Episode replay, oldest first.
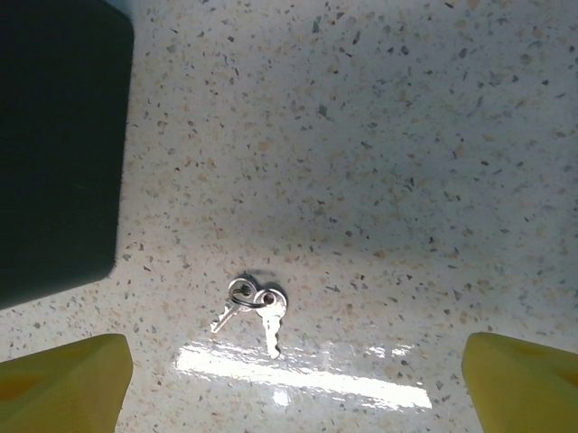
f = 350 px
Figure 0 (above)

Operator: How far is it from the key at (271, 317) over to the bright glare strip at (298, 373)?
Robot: The estimated distance from the bright glare strip at (298, 373) to the key at (271, 317) is 0.026 meters.
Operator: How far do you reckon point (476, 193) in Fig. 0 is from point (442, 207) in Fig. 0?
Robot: The actual distance between point (476, 193) in Fig. 0 and point (442, 207) in Fig. 0 is close to 0.012 meters.
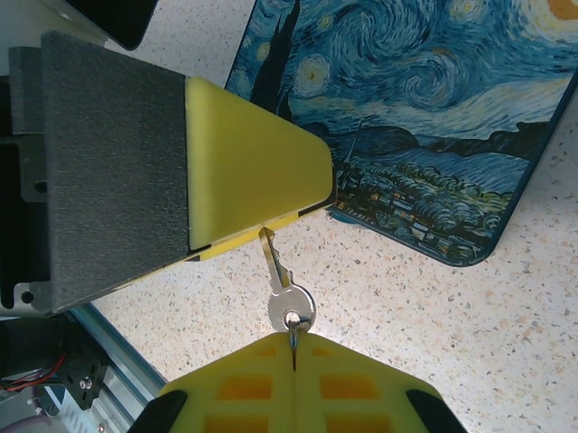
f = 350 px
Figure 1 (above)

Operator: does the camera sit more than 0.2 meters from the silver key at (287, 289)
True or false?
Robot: false
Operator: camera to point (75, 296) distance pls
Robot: The z-distance from the camera to point (75, 296) is 0.073 meters.
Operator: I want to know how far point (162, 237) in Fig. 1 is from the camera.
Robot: Along the camera's viewing axis, point (162, 237) in Fig. 1 is 0.072 meters out.
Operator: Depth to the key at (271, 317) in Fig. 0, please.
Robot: The range from the camera to the key at (271, 317) in Fig. 0 is 0.145 meters.
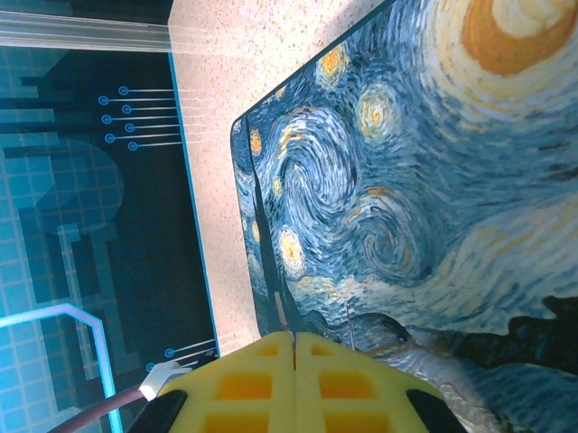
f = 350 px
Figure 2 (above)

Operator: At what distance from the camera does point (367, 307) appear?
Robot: Relative to the camera, point (367, 307) sits at a depth of 0.110 meters.
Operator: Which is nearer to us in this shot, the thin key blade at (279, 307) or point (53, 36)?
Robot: Between the thin key blade at (279, 307) and point (53, 36), the one more in the foreground is the thin key blade at (279, 307).
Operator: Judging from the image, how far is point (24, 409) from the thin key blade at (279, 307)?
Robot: The actual distance between point (24, 409) and the thin key blade at (279, 307) is close to 0.707 meters.
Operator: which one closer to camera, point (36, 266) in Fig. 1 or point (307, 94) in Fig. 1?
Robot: Of point (36, 266) in Fig. 1 and point (307, 94) in Fig. 1, the camera is closer to point (36, 266) in Fig. 1.
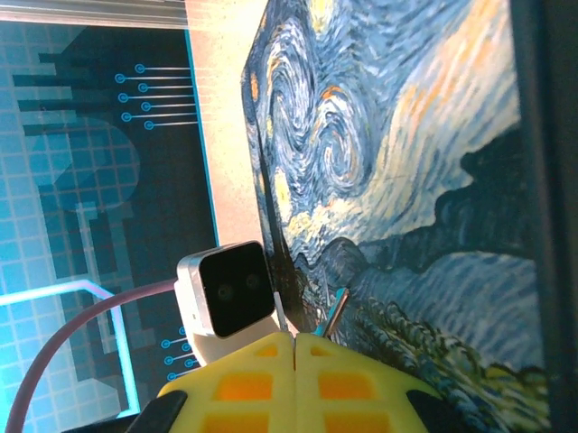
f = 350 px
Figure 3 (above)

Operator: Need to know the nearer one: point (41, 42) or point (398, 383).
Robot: Between point (41, 42) and point (398, 383), the one closer to the camera is point (398, 383).
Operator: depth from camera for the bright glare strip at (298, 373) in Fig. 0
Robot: The bright glare strip at (298, 373) in Fig. 0 is at a depth of 0.145 meters.
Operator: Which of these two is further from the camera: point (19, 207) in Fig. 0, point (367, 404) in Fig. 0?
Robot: Seen from the camera, of point (19, 207) in Fig. 0 and point (367, 404) in Fig. 0 the further one is point (367, 404) in Fig. 0.
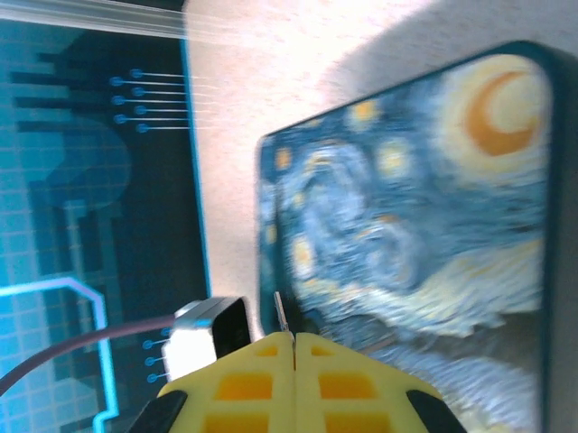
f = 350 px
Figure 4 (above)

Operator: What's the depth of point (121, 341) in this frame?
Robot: Seen from the camera, point (121, 341) lies at a depth of 0.709 meters.
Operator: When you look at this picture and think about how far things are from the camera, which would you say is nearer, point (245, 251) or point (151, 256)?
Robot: Of point (245, 251) and point (151, 256), the shallower in depth is point (245, 251).
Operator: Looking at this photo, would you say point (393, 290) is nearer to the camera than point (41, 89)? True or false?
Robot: true
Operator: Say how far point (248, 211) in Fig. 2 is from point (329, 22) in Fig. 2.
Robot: Going straight from point (248, 211) in Fig. 2 to point (329, 22) in Fig. 2 covers 0.135 meters.
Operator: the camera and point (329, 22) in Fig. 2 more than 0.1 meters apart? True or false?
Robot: true
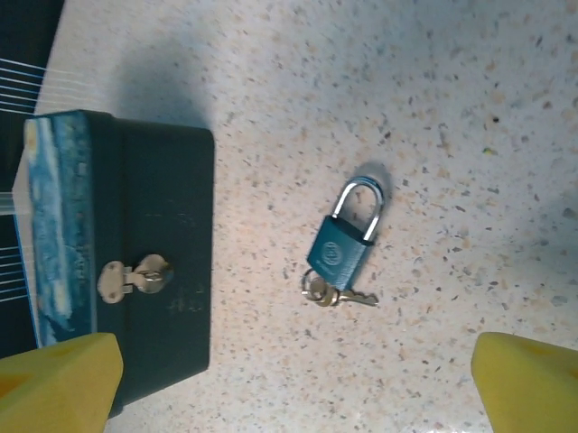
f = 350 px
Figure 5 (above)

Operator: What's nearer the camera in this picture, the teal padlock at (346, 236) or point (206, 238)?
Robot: In the comparison between the teal padlock at (346, 236) and point (206, 238), the closer to the camera is the teal padlock at (346, 236).
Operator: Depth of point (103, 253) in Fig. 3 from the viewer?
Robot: Point (103, 253) in Fig. 3 appears at a camera distance of 0.678 meters.
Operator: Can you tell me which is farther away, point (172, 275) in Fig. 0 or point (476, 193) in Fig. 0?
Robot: As for point (172, 275) in Fig. 0 and point (476, 193) in Fig. 0, the farther away is point (172, 275) in Fig. 0.
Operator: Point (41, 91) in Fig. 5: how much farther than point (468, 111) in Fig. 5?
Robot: The front-to-back separation from point (468, 111) in Fig. 5 back to point (41, 91) in Fig. 5 is 0.385 meters.
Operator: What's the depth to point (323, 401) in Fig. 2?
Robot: The distance between the lens and point (323, 401) in Fig. 2 is 0.061 meters.
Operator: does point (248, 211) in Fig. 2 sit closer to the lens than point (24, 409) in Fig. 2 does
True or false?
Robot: true
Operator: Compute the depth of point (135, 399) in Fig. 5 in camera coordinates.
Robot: The distance between the camera and point (135, 399) in Fig. 5 comes out to 0.203 meters.
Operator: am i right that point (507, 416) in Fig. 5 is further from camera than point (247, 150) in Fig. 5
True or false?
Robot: false
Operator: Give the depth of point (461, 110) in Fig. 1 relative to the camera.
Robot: The estimated depth of point (461, 110) in Fig. 1 from the camera is 0.147 meters.
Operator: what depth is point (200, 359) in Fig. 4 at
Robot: The camera sees point (200, 359) in Fig. 4 at a depth of 0.178 meters.
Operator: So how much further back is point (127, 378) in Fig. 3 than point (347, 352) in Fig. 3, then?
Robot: The range offset of point (127, 378) in Fig. 3 beyond point (347, 352) in Fig. 3 is 0.625 meters.
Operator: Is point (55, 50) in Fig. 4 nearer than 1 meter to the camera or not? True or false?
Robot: true
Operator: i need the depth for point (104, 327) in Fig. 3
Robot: The scene depth at point (104, 327) in Fig. 3 is 0.683 meters.
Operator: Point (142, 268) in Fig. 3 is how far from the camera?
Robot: Looking through the camera, point (142, 268) in Fig. 3 is about 0.708 meters away.
